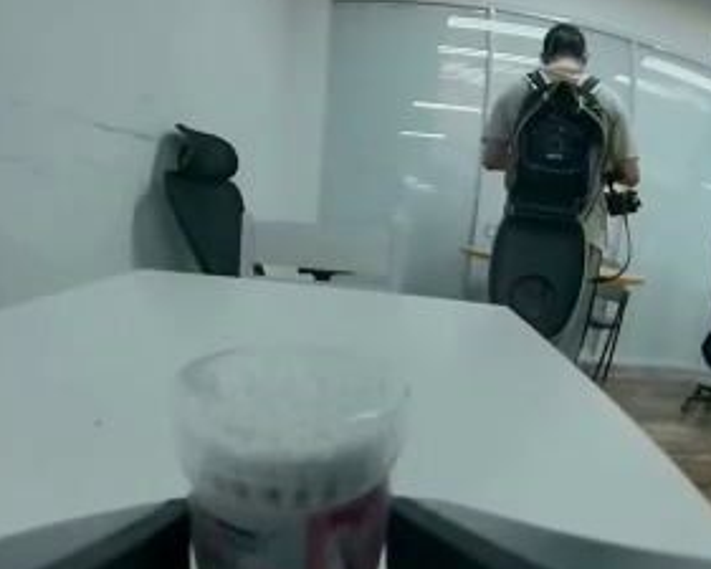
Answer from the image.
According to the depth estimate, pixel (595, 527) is 15 cm from the camera.
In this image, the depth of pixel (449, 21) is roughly 241 cm.
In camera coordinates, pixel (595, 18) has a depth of 235 cm.
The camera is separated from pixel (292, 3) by 237 cm.
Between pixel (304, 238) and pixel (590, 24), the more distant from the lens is pixel (590, 24).
